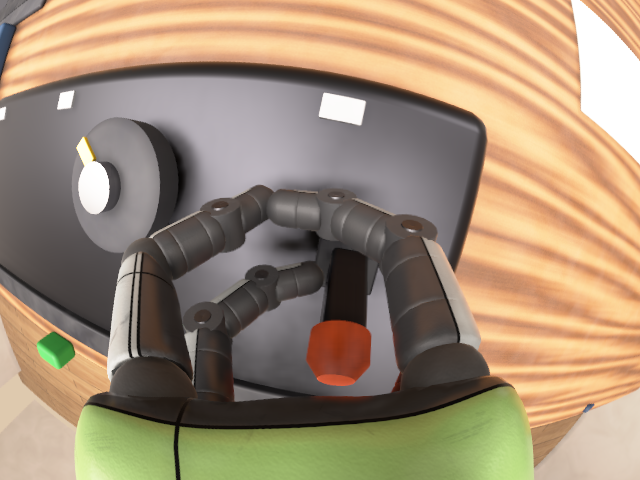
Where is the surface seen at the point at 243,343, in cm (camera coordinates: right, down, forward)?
(-5.4, 7.3, 17.6)

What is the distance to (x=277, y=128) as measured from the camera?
0.467 ft

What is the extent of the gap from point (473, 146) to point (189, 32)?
0.297m

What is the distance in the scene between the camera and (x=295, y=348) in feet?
0.576

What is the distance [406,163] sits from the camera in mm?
144

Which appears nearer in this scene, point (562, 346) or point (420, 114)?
point (420, 114)

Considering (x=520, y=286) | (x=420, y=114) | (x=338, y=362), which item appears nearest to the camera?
(x=338, y=362)

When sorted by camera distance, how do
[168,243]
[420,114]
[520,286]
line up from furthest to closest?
[520,286] > [420,114] > [168,243]

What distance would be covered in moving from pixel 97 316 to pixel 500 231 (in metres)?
0.412

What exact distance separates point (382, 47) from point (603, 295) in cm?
49.8

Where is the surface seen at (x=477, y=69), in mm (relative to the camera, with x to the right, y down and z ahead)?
(164, -178, 210)

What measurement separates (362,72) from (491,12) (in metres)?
0.192

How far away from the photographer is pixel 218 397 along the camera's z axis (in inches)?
2.78

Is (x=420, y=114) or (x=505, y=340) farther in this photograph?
(x=505, y=340)

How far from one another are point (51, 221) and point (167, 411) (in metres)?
0.263

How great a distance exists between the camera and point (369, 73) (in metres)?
0.220

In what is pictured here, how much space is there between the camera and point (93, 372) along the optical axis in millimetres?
1383

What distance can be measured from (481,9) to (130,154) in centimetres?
36.6

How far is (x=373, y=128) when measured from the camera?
14.0 cm

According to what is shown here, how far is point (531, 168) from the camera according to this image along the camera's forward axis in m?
0.232

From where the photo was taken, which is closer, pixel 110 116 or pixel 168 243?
pixel 168 243

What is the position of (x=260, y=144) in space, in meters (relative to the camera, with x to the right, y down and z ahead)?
(-0.034, -0.054, 0.145)

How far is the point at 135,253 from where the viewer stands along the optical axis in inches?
2.68
